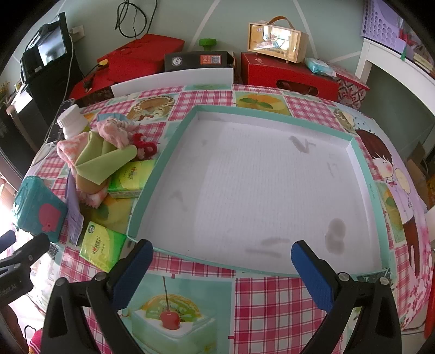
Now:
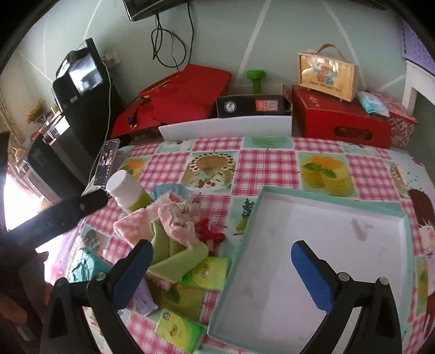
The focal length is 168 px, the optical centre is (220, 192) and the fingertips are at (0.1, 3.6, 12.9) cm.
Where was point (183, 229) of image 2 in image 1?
[114, 127]
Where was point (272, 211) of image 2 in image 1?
[204, 127]
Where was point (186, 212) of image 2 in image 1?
[123, 127]
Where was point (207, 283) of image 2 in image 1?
[133, 182]
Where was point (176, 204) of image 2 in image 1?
[113, 120]
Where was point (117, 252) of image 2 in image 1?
[59, 189]
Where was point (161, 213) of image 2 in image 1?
[99, 123]
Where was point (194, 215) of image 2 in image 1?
[130, 132]
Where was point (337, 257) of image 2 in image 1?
[277, 163]
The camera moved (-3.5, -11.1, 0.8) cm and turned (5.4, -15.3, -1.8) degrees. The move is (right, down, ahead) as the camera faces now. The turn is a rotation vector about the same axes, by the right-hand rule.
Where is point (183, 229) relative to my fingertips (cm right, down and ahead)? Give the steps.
Match in image 1: (114, 127)
Lens distortion: too large to triangulate
Estimated depth ≈ 19.3 cm
Right of the camera ≈ -4.4 cm
Down from the camera ≈ 4.5 cm
Offset = (right, down, depth) − fingertips = (-4.4, 4.5, 19.3) − (0.1, 3.6, 12.9) = (-4.5, 0.9, 6.4) cm
Would closing now pinch that exact spot? no
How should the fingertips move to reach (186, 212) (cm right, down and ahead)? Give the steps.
Match in image 1: (123, 127)
Lens distortion: too large to triangulate
Estimated depth ≈ 24.5 cm
Right of the camera = (x − centre x) × depth ÷ focal length = (186 − 220) × 24.5 ÷ 168 = -5.0 cm
Down from the camera = (y − centre y) × depth ÷ focal length = (212 − 192) × 24.5 ÷ 168 = 2.9 cm
Offset = (right, down, depth) − fingertips = (-5.0, 2.9, 24.5) − (0.1, 3.6, 12.9) = (-5.1, -0.7, 11.6) cm
Would closing now pinch that exact spot? no
